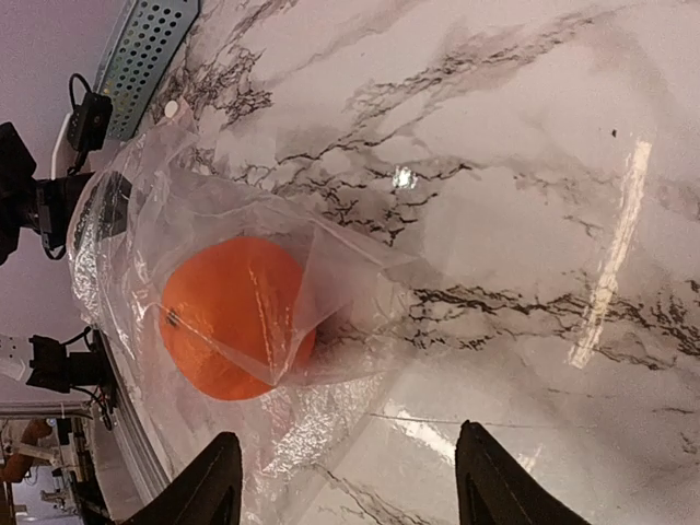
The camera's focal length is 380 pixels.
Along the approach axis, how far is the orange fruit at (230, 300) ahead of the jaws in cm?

5.6 cm.

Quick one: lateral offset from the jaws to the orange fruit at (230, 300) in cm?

4.2 cm left.

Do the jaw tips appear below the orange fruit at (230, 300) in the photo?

Yes.

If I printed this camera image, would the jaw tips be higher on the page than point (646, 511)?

Yes.

